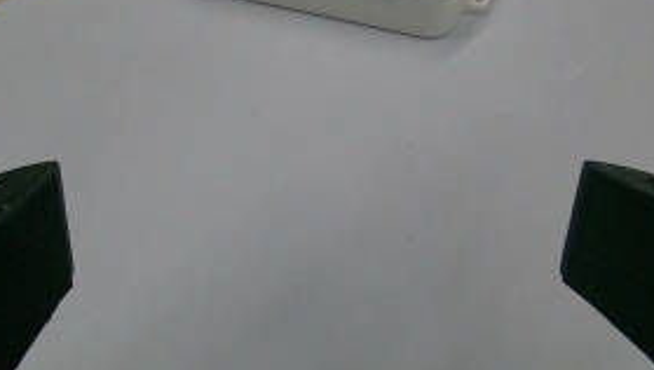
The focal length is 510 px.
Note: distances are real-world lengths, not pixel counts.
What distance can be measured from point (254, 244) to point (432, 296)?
70 millimetres

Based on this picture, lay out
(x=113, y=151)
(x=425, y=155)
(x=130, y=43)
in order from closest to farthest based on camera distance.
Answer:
(x=425, y=155) < (x=113, y=151) < (x=130, y=43)

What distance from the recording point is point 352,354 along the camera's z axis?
0.174 m

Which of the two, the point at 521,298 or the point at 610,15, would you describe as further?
the point at 610,15

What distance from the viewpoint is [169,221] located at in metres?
0.214

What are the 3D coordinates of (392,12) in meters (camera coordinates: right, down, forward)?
(0.031, -0.083, 0.248)

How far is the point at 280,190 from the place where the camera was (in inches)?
8.46

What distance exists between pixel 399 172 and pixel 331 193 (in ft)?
0.095

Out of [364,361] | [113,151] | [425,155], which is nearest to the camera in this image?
[364,361]

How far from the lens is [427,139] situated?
0.720 ft

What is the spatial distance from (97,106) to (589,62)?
0.238 metres

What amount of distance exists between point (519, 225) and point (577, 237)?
0.100m

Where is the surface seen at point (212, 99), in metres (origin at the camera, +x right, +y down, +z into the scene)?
(-0.058, -0.043, 0.251)

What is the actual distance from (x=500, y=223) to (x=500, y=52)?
0.297 feet

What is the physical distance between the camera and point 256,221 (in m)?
0.208

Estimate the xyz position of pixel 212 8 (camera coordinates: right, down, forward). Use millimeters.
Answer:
(-68, -105, 294)

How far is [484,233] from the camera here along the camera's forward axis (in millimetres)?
193

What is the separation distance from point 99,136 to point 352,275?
148 mm

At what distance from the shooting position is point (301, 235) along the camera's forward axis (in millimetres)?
202

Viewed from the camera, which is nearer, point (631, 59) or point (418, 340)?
point (418, 340)

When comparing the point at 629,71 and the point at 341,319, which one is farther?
the point at 629,71

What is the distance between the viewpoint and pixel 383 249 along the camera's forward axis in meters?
0.194

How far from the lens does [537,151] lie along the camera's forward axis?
20.9 cm
